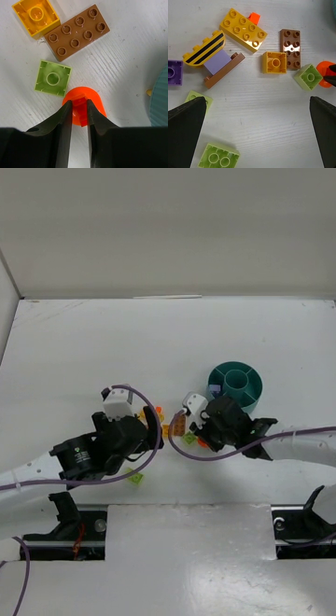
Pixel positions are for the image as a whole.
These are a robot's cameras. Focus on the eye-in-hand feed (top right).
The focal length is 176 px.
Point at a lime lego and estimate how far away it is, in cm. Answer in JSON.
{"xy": [219, 159], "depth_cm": 23.3}
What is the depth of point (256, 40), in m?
0.251
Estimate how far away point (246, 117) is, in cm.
26.5
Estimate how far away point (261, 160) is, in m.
0.269
